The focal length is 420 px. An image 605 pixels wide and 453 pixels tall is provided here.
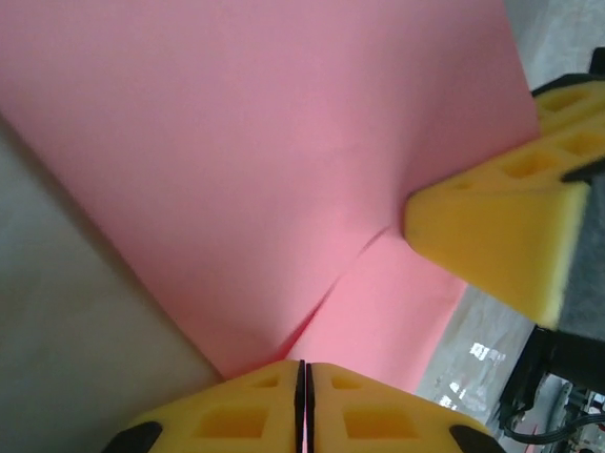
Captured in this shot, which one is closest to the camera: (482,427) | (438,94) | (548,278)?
(482,427)

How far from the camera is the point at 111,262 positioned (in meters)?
0.062

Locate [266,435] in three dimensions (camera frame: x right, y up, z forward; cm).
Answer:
(-0.5, -3.1, 6.0)

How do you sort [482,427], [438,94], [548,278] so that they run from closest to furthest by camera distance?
[482,427] < [548,278] < [438,94]

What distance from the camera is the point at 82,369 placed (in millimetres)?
63

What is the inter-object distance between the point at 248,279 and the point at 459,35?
8.4cm

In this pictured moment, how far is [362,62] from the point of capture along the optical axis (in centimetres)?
9.2

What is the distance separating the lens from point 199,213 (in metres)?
0.071

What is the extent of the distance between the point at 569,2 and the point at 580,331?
0.601 feet

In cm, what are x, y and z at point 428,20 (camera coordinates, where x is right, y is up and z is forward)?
(3.1, 5.1, 10.2)

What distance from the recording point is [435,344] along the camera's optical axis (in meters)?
0.172

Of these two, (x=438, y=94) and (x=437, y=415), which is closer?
(x=437, y=415)

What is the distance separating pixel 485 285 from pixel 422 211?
0.077 ft

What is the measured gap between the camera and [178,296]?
72 mm

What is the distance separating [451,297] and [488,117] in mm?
78

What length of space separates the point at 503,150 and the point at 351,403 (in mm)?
76

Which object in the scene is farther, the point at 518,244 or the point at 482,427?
the point at 518,244

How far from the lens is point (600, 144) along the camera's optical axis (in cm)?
8.9

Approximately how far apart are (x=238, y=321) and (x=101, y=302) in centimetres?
2.9

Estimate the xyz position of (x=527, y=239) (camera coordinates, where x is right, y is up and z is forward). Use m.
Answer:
(0.048, -0.003, 0.088)

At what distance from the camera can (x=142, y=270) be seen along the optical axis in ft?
0.217

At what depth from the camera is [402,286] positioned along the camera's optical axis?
13.1 centimetres
